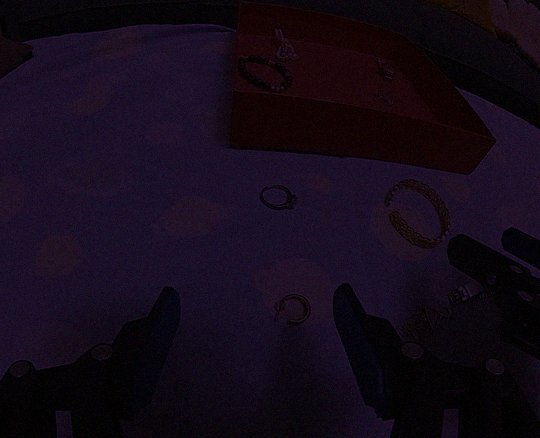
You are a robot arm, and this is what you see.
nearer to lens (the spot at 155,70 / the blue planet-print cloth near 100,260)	The blue planet-print cloth near 100,260
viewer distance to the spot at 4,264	14 centimeters
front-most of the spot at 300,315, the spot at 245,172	The spot at 300,315
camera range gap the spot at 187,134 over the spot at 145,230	5 centimeters
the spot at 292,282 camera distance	17 centimeters
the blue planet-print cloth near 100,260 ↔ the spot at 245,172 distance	11 centimeters
